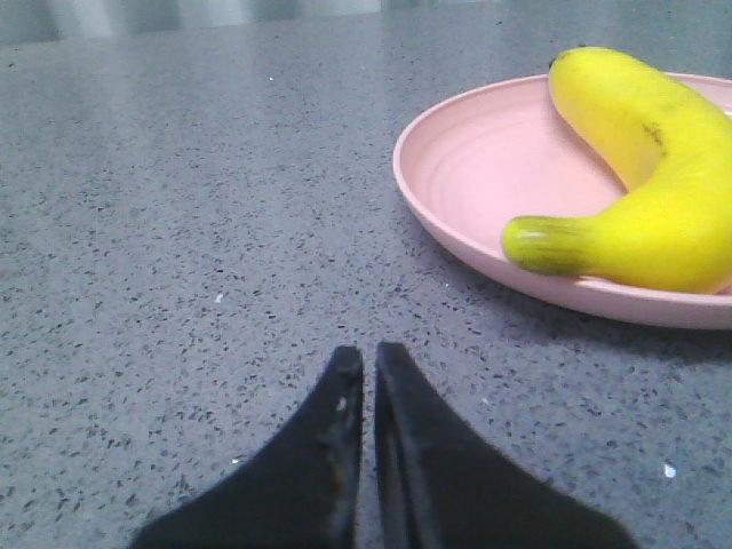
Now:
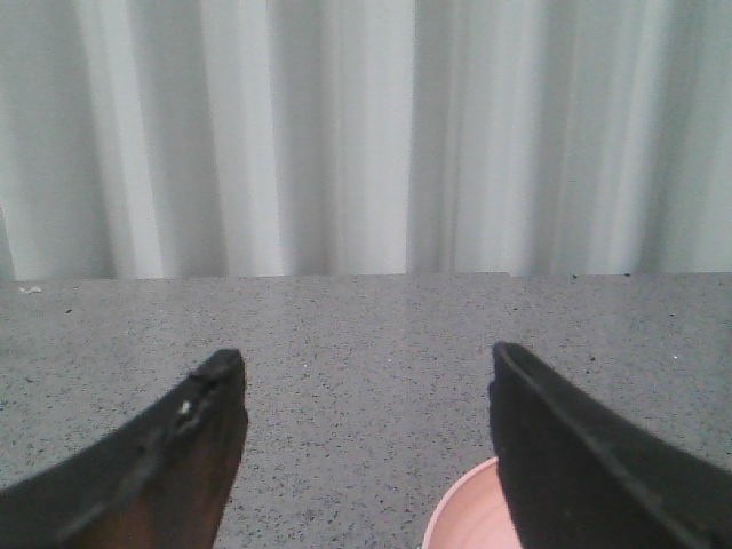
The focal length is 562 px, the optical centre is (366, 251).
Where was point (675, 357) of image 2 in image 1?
[672, 37]
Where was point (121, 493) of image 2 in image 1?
on the gripper
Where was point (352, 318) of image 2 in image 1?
[321, 45]
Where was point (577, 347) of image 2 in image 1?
[566, 40]
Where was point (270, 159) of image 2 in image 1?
out of view
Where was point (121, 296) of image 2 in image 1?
[67, 51]
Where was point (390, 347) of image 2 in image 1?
[363, 60]
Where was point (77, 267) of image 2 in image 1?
[16, 32]
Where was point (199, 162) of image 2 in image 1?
out of view
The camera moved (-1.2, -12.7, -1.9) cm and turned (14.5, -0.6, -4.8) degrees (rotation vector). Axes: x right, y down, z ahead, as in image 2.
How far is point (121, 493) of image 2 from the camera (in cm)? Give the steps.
In image 1: it moves with the camera, so can't triangulate
Depth by eye ≈ 6.2 cm
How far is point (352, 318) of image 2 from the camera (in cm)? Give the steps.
In image 1: (321, 45)
Lens distortion: small
Corrected for the turn = (321, 45) rotated by (-14.5, 0.6, 4.8) degrees = (340, 193)
Disparity in y = 193 − 318 = -125 px
Pixels from centre = 193 − 251 = -58 px
Depth = (focal length × move down − pixels from centre × move ahead) ÷ disparity = (562 × (-12.7) − (-58) × (-1.9)) ÷ (-125) = (-7137.4 − 110.2) ÷ (-125) = -7247.6 ÷ (-125) = 58.0 cm
